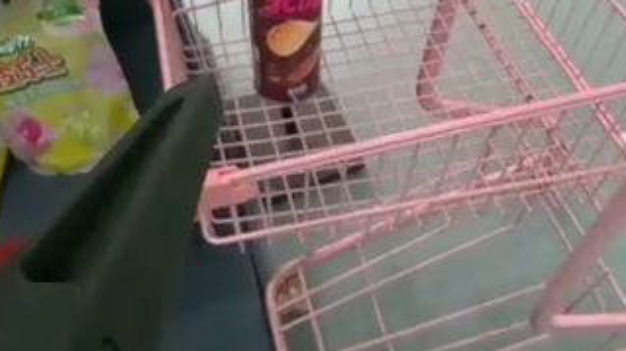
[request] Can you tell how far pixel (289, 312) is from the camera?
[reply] About 1.062m
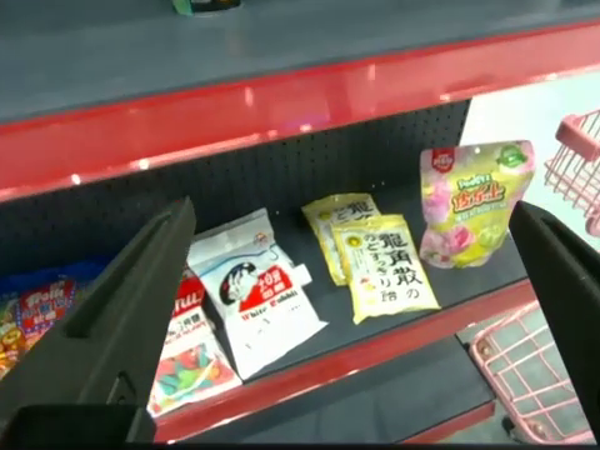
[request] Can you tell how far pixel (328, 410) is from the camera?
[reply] About 0.878m
